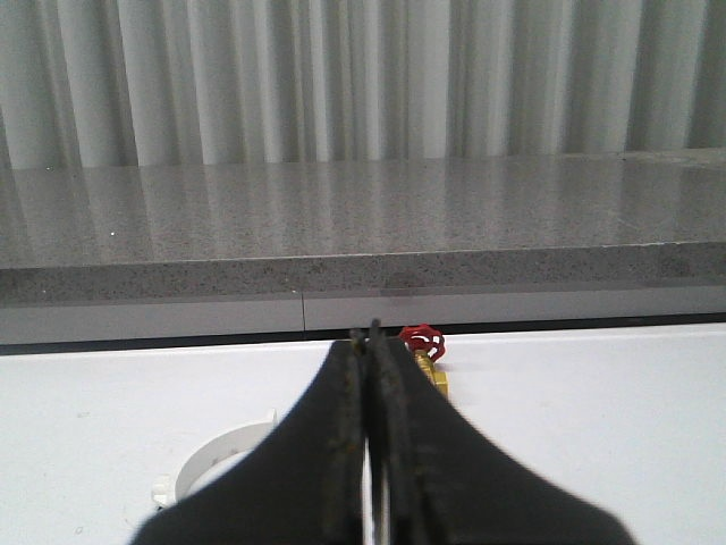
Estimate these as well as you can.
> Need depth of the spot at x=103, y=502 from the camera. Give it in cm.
38.9 cm
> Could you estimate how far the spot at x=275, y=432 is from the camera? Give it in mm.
83 mm
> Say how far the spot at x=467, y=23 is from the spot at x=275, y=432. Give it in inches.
45.5 in
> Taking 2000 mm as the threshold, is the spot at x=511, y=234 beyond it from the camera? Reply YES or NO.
NO
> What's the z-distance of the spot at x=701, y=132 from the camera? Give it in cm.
116.0 cm
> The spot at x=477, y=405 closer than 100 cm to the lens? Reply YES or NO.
YES
